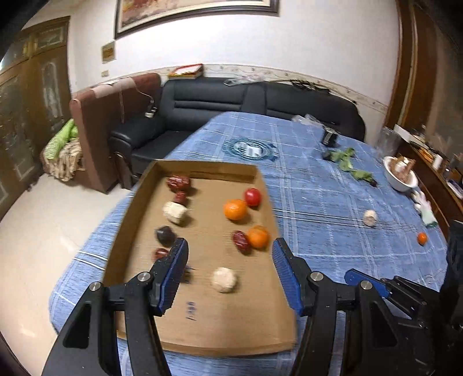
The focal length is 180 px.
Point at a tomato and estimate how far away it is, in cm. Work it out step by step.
Location: (253, 197)
Endpoints: (252, 188), (252, 206)
Size in pixels = 206 - 188 = 18 px
Actual size ≈ 3.1 cm
Distance from the camera = focal length · actual size / size in pixels = 180 · 3.1 / 18 = 31.0 cm
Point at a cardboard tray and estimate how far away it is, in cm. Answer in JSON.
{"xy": [251, 320], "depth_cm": 16.4}
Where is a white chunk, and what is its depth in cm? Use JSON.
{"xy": [224, 278], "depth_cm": 18.6}
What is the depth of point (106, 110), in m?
1.019
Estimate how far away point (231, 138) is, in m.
0.513
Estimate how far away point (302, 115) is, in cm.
120.4
